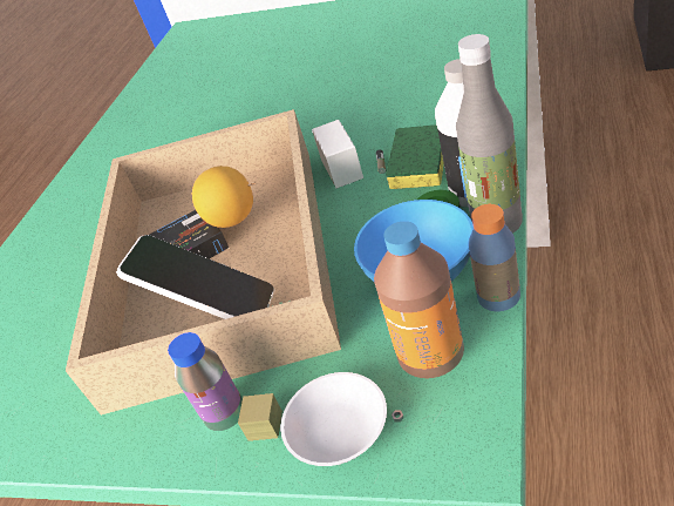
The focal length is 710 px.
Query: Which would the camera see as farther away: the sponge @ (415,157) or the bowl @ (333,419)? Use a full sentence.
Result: Of the sponge @ (415,157) and the bowl @ (333,419), the one sitting further away is the sponge.
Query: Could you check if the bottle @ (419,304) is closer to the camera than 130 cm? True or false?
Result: True.
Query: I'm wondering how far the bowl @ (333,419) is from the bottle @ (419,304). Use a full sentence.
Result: The bowl @ (333,419) lies at a distance from the bottle @ (419,304) of about 15 cm.
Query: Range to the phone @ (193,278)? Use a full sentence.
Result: In camera coordinates, the phone @ (193,278) has a depth of 78 cm.
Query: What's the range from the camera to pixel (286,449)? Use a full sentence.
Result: From where the picture was taken, pixel (286,449) is about 67 cm away.
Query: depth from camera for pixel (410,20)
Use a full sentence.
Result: Pixel (410,20) appears at a camera distance of 127 cm.
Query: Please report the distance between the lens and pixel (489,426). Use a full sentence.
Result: Looking through the camera, pixel (489,426) is about 63 cm away.
